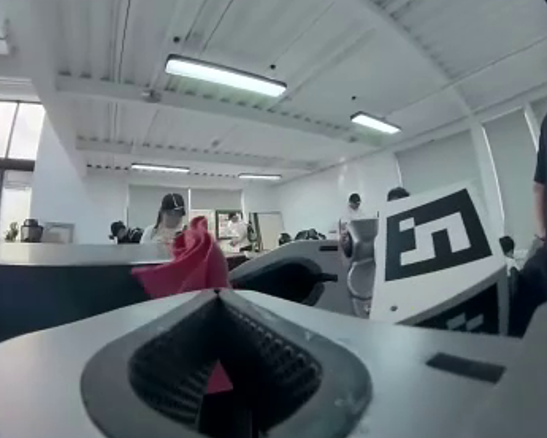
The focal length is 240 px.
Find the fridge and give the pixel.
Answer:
(3,289)

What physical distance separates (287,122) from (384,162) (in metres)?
2.593

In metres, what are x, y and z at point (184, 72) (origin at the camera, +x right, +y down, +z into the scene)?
(-0.696, -1.211, 1.641)

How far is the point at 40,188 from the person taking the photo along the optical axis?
3.752 metres

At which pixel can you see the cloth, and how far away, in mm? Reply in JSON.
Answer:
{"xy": [186, 264], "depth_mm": 172}

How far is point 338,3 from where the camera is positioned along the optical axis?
1477mm

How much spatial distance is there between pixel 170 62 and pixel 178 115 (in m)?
1.585

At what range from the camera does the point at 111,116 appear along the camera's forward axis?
8.700 feet

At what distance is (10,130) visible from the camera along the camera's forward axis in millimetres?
3333

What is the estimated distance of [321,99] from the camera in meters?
3.078

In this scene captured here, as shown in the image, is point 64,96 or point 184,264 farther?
point 64,96

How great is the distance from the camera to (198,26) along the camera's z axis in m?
1.524

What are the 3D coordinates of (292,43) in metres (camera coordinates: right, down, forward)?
(0.257, -1.628, 1.932)

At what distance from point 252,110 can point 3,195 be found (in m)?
5.965

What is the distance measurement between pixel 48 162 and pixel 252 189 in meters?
5.085

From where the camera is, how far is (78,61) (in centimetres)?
150.1

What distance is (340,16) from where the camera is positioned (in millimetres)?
1643

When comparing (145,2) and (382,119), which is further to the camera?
(382,119)

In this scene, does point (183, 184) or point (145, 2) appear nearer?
point (145, 2)
